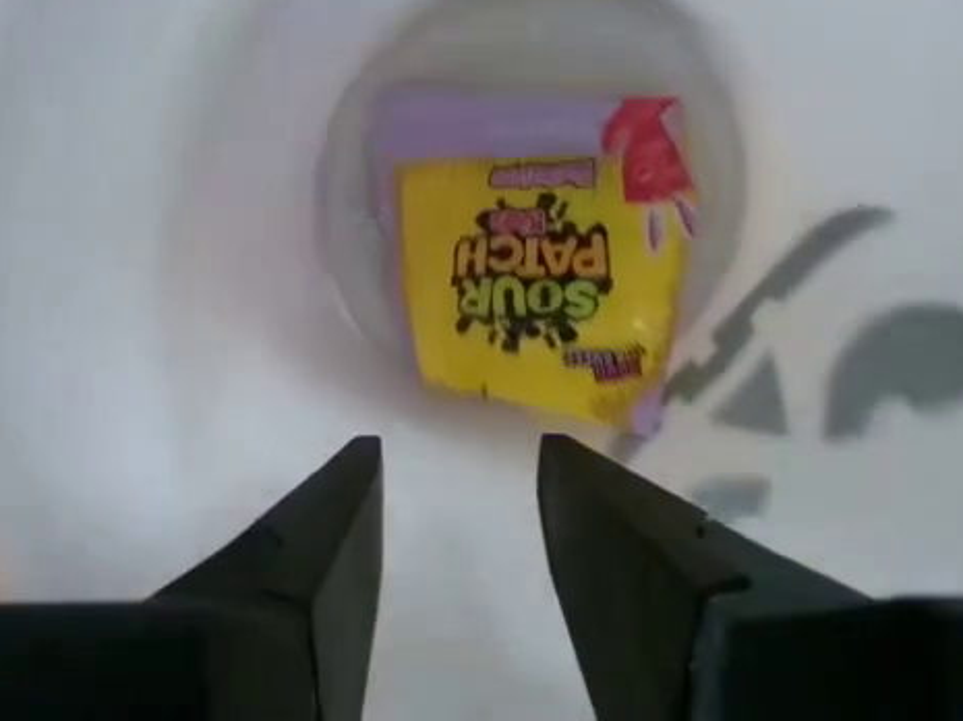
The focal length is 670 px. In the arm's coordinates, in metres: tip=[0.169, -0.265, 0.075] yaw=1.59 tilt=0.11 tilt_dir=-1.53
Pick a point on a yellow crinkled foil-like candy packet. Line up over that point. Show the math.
Yellow crinkled foil-like candy packet: at (539, 286)
Spot straight below the gripper: (477, 337)
Offset right in the image ≈ 0.014 m
Offset up in the image ≈ 0.013 m
Image right, in the arm's axes = (cos(yaw), sin(yaw)) = (cos(1.59), sin(1.59)) = (-0.019, 1.000)
Image up, in the arm's axes = (-sin(yaw), cos(yaw)) = (-1.000, -0.019)
Move = offset right × image right + offset up × image up = 0.014 × (-0.019, 1.000) + 0.013 × (-1.000, -0.019) = (-0.013, 0.014) m
Target = tip + move = (0.169, -0.265) + (-0.013, 0.014) = (0.156, -0.251) m
Distance to move = √((-0.013)² + 0.014²) = 0.019 m
Lined up before moving (within 0.02 m)? 0.019 < 0.02, so yes
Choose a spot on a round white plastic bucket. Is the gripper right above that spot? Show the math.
Round white plastic bucket: at (106, 286)
Spot straight below the gripper: (477, 337)
Offset right in the image ≈ -0.106 m
Offset up in the image ≈ 0.005 m
Image right, in the arm's axes = (cos(yaw), sin(yaw)) = (cos(1.59), sin(1.59)) = (-0.019, 1.000)
Image up, in the arm's axes = (-sin(yaw), cos(yaw)) = (-1.000, -0.019)
Move = offset right × image right + offset up × image up = -0.106 × (-0.019, 1.000) + 0.005 × (-1.000, -0.019) = (-0.003, -0.106) m
Target = tip + move = (0.169, -0.265) + (-0.003, -0.106) = (0.166, -0.371) m
Distance to move = √((-0.003)² + (-0.106)²) = 0.106 m
Lined up (within 0.02 m)? 0.106 ≥ 0.02, so no
